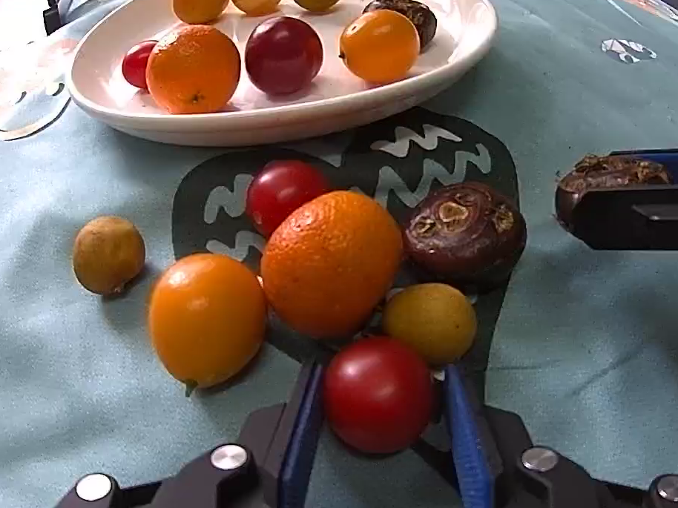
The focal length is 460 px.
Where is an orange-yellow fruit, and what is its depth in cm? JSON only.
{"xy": [330, 262], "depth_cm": 11.9}
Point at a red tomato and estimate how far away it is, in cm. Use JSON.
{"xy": [375, 383], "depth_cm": 10.9}
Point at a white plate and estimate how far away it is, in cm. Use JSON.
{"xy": [338, 101], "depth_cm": 16.2}
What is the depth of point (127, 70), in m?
0.21
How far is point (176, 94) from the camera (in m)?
0.18
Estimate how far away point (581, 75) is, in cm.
25.4
